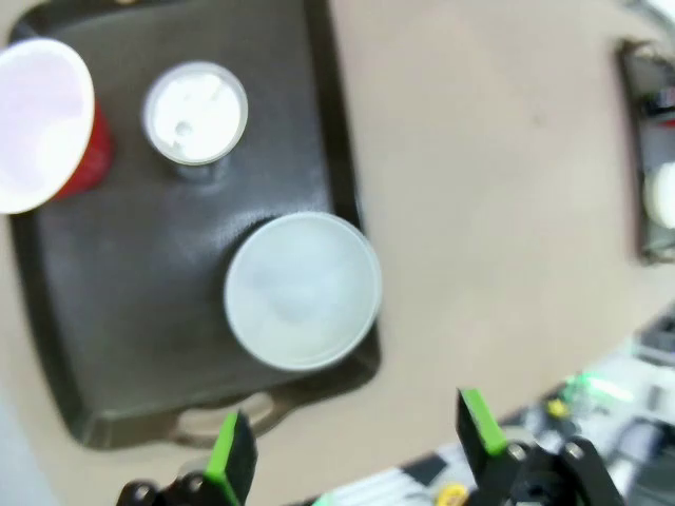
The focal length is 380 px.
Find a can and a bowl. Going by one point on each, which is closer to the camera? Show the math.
Can: pixel (195, 113), depth ≈ 17.2 cm
Bowl: pixel (303, 290), depth ≈ 31.1 cm
Comparison: 17.2 < 31.1
Closer: can
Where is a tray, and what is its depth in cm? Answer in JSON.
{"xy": [127, 273], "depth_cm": 27.1}
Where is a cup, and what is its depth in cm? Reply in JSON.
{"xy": [43, 121], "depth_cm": 15.3}
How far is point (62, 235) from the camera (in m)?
0.249
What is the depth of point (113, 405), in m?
0.273
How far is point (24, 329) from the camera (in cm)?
24.2
